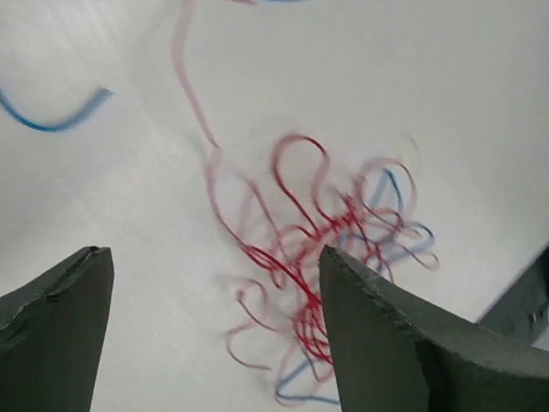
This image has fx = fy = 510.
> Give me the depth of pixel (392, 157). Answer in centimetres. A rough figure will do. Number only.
36
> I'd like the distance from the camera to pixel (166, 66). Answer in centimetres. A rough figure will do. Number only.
23
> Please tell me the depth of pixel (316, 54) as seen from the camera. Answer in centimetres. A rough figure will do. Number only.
29
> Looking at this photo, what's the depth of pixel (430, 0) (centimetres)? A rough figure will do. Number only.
33
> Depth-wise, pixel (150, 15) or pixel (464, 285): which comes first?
pixel (150, 15)
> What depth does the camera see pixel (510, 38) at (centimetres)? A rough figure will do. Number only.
40
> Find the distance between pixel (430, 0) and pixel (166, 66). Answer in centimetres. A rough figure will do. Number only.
19
